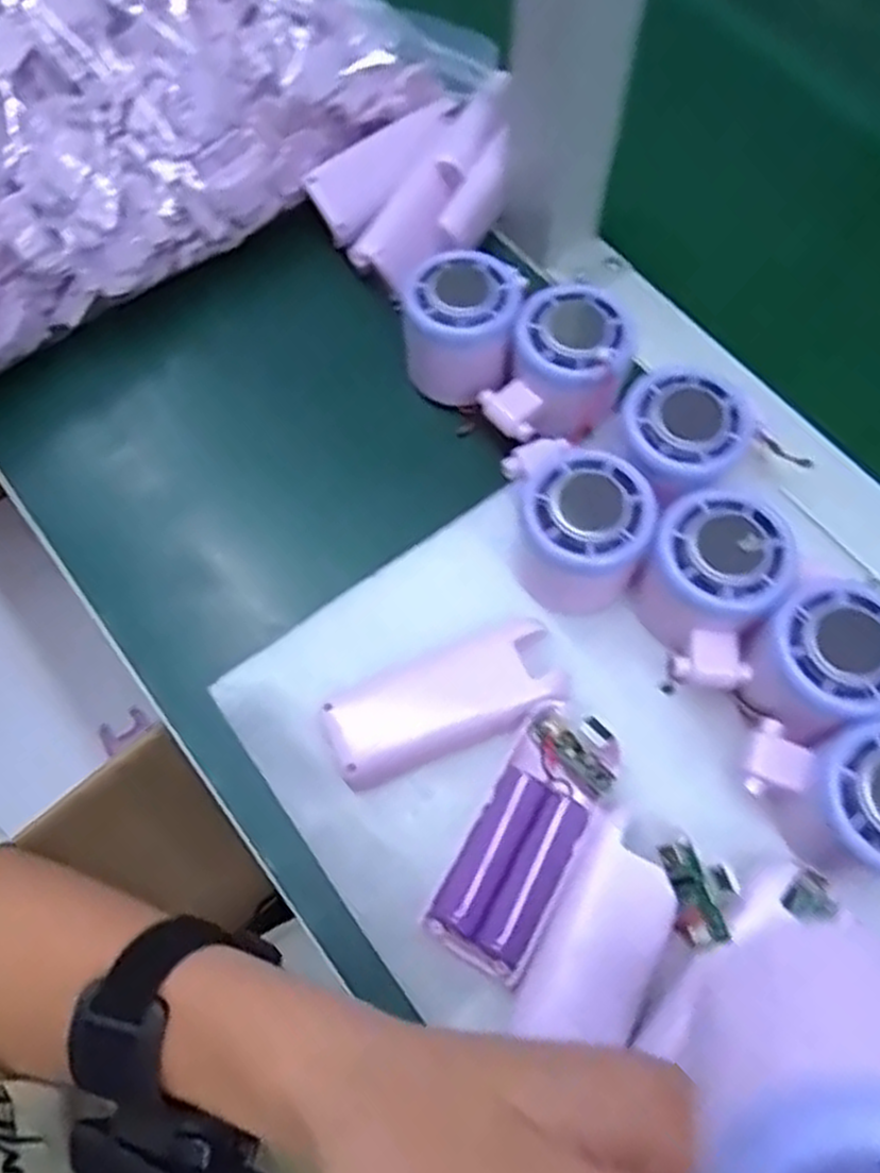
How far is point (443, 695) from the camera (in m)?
0.355
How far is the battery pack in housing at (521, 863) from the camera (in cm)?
33.7
